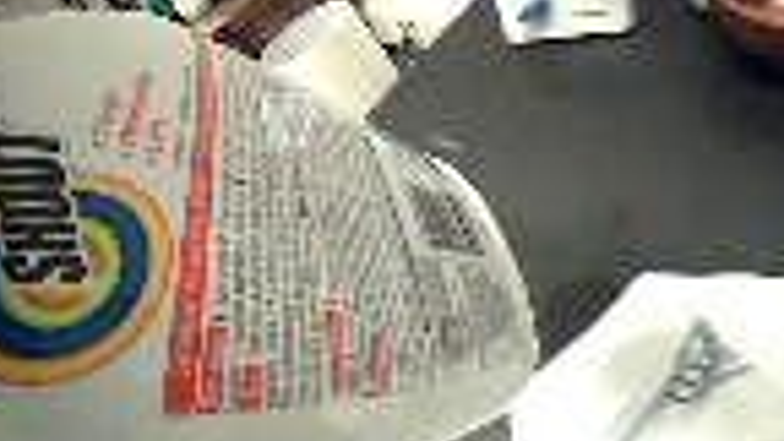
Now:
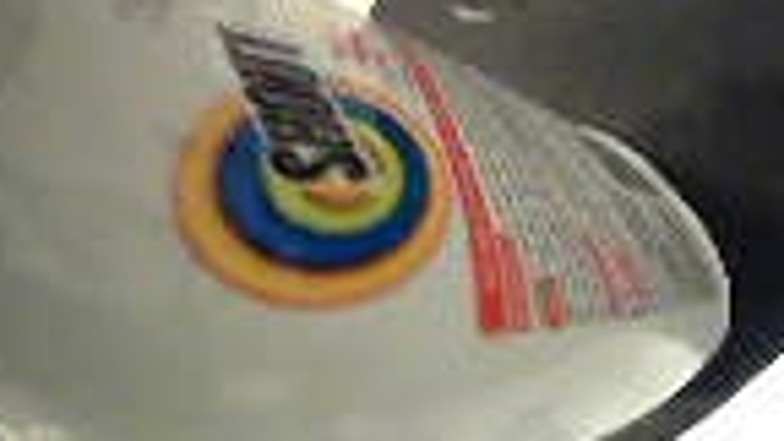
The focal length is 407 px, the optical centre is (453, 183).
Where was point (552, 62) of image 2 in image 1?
[499, 181]
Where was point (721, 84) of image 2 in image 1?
[583, 199]
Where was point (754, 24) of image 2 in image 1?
[602, 171]
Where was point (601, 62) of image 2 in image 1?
[526, 184]
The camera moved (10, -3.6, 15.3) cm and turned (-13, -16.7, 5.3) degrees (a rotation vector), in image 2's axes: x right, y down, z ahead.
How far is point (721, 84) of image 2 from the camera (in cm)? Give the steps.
Match in image 1: (583, 199)
Lens distortion: too large to triangulate
Estimated depth ≈ 14.4 cm
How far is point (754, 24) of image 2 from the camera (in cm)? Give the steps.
Match in image 1: (602, 171)
Lens distortion: too large to triangulate
Estimated depth ≈ 14.2 cm
